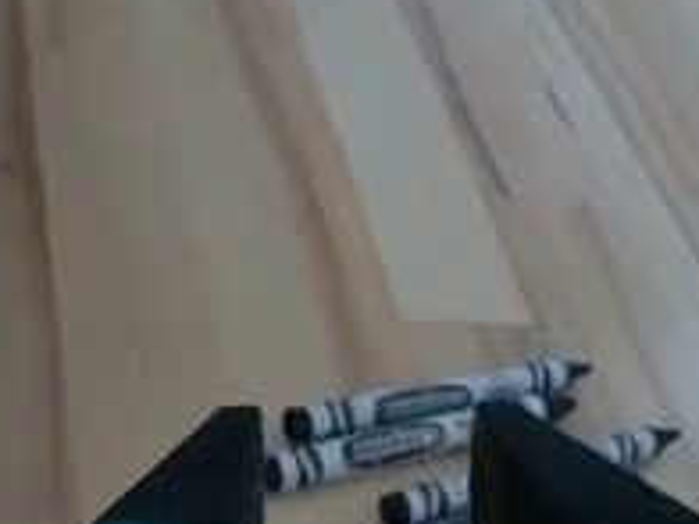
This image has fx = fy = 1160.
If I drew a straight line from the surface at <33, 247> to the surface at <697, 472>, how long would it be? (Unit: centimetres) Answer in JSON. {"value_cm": 18.1}
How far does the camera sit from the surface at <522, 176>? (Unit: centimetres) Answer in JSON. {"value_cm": 37.7}
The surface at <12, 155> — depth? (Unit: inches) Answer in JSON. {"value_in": 12.0}
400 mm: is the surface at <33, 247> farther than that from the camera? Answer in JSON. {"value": false}
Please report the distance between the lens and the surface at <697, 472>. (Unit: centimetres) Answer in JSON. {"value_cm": 31.2}
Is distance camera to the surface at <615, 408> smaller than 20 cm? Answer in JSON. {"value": false}
